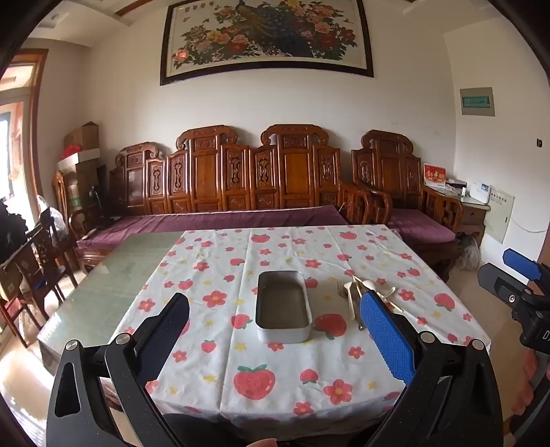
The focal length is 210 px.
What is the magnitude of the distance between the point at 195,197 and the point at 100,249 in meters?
0.865

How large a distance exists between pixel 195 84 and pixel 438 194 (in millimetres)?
2175

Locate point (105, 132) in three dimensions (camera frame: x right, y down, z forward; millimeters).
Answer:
(-1701, -1021, 1430)

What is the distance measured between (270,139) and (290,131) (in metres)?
0.168

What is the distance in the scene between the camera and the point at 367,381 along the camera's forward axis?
313 millimetres

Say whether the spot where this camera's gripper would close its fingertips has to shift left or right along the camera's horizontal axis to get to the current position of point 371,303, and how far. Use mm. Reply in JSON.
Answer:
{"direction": "right", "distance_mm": 52}

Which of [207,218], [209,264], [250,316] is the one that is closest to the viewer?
[250,316]

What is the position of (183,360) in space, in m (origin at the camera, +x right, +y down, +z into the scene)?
(-0.199, 0.276, 0.368)

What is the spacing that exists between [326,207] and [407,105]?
4.150ft

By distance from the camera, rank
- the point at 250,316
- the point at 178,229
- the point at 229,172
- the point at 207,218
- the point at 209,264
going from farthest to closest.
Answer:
1. the point at 229,172
2. the point at 207,218
3. the point at 178,229
4. the point at 209,264
5. the point at 250,316

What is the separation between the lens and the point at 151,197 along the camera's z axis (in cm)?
160.1

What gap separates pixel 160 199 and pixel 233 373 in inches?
64.55

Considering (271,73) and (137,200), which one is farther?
(137,200)

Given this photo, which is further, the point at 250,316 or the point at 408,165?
the point at 408,165

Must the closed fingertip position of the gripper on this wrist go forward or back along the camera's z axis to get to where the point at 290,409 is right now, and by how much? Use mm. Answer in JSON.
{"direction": "forward", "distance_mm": 149}

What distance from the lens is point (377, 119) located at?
1449 millimetres

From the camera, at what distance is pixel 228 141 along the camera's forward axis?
1513 millimetres

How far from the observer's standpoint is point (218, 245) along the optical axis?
85.7 cm

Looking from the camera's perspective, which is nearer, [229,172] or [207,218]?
[207,218]

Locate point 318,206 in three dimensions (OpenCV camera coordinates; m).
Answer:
(0.341, -0.214, 1.616)

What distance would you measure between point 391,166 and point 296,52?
4.062 feet

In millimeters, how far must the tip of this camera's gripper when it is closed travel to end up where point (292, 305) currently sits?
433

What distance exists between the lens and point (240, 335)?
1.467 feet

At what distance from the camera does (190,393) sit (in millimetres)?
298

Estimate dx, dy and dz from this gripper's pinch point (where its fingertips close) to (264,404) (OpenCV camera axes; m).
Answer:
(-0.017, 0.271, 0.159)

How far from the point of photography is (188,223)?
4.570 feet

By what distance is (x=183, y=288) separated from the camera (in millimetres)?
599
